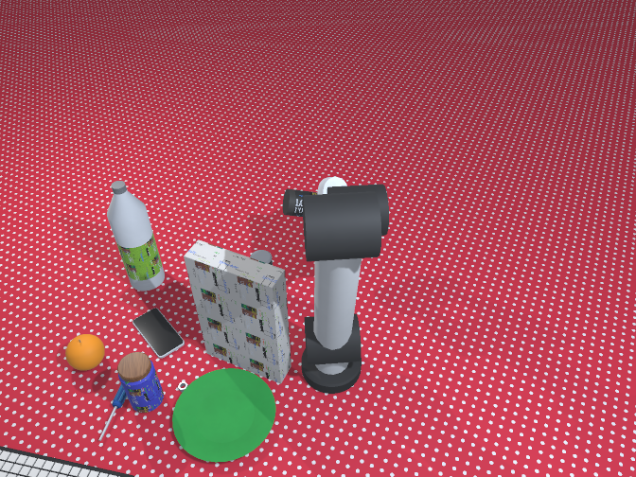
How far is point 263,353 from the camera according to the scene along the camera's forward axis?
3.968 feet

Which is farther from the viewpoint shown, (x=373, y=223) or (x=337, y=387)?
(x=337, y=387)

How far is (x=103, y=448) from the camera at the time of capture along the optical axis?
3.814 feet

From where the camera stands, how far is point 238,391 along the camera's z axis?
4.097 ft

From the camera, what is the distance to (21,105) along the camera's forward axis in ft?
6.917

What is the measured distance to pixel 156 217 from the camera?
166.6 cm

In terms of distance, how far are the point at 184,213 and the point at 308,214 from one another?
3.035 feet

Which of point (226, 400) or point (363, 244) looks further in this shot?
point (226, 400)

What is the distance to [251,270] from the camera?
1071 mm

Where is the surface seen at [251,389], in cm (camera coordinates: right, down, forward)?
(-14.6, 33.0, 124.6)

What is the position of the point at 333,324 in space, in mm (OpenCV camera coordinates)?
(29, 161, 1071)

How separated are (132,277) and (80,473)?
1.583 feet

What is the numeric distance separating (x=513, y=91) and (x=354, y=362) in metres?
1.419

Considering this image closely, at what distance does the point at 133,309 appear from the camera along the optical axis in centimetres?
142.1

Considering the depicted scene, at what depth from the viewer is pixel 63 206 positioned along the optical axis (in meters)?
1.700

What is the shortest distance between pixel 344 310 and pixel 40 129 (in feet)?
4.880

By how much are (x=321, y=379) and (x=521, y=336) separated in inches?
19.67

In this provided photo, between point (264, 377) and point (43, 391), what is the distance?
48.3 centimetres

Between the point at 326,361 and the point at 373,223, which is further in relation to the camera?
the point at 326,361

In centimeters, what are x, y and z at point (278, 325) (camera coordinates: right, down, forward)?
(-7.8, 17.2, 113.3)

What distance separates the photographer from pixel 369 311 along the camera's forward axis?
4.627ft
